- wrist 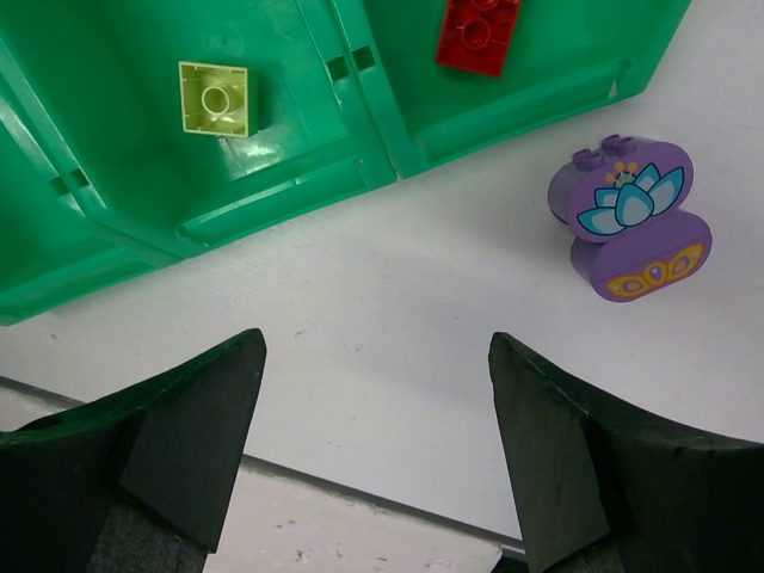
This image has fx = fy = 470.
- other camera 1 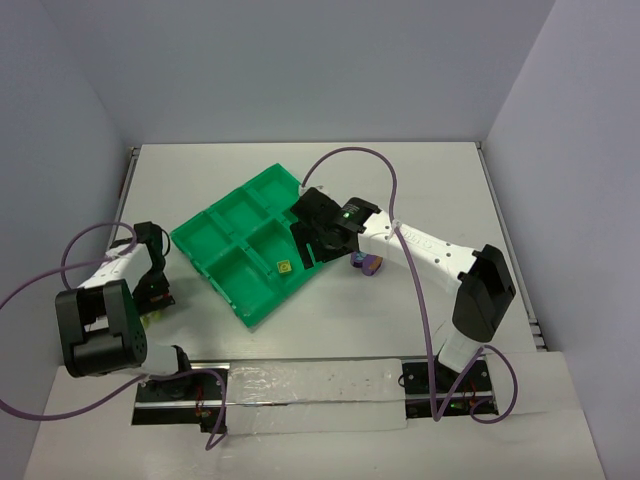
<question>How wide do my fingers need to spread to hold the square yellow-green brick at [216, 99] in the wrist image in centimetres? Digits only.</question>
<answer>3.1</answer>
